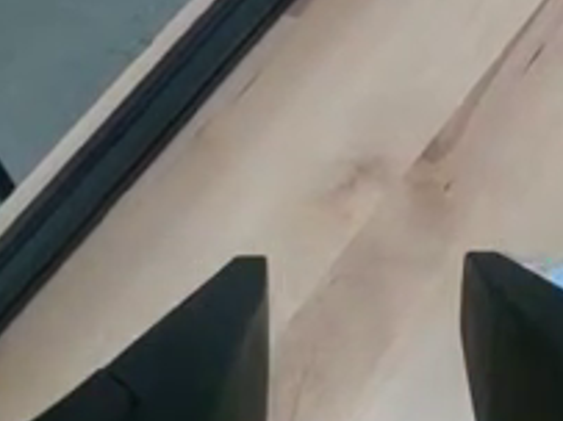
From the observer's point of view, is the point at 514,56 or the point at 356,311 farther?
the point at 514,56

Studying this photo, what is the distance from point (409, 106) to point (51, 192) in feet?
0.503

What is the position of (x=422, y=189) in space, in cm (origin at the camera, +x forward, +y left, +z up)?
(35.5, -5.6, 0.9)

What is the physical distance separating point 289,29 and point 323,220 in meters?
0.097

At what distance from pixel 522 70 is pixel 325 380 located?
14.9 centimetres

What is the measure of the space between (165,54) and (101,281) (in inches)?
4.08

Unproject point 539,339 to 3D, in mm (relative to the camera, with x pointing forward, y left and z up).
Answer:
(82, -23, -11)

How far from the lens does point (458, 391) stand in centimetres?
32.1

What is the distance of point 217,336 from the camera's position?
8.2 cm

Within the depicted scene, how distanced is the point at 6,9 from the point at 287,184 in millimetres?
1483

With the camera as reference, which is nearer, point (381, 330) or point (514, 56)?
point (381, 330)

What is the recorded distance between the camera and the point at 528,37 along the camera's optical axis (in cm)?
37.1

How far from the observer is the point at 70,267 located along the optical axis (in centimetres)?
38.1

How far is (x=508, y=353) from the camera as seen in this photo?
9.0cm

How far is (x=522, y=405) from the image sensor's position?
0.088 m

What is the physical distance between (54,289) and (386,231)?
0.460 ft

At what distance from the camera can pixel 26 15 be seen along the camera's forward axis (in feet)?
5.520

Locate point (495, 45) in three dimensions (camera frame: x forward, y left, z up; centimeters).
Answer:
(37.3, -9.0, 7.0)

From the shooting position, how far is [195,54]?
39.4 cm

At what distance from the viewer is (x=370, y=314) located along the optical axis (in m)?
0.340
